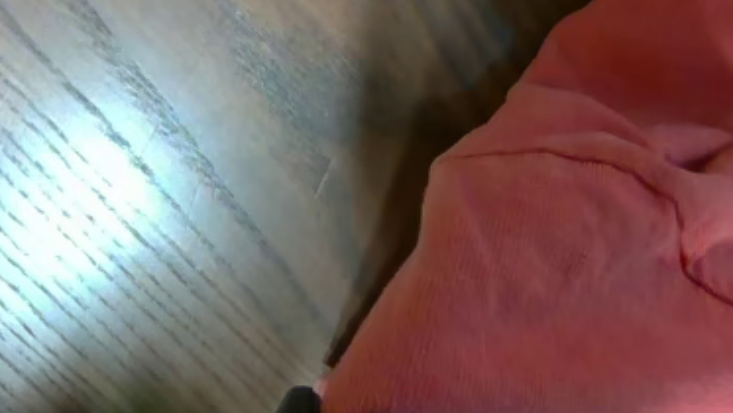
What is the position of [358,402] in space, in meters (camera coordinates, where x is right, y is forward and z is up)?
(-0.001, 0.093, -0.028)

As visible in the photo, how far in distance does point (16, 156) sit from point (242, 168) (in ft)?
0.22

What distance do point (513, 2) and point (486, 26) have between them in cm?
1.1

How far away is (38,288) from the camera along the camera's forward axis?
19.8 cm

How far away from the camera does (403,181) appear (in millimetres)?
204

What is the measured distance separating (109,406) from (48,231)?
63mm

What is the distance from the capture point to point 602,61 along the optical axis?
17.3 cm

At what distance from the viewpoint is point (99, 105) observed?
18.7 centimetres

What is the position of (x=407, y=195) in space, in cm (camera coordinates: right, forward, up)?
(1.3, 20.6, 0.4)

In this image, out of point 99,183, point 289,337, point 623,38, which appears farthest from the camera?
point 289,337

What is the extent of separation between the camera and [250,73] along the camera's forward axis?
0.624ft

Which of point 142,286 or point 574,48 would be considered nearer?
point 574,48

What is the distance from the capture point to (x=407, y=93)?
0.20m

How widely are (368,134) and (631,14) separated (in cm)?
8.0

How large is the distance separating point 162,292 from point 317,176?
6.3 cm

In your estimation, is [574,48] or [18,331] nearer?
[574,48]

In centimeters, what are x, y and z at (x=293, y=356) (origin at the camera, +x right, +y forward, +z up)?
(-2.5, 21.5, -5.0)

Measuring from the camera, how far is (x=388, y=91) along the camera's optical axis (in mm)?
197

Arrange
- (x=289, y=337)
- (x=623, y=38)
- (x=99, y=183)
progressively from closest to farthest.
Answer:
1. (x=623, y=38)
2. (x=99, y=183)
3. (x=289, y=337)

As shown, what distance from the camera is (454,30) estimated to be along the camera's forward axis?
7.67 inches

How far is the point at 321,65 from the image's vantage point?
0.631 ft

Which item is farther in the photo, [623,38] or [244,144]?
[244,144]
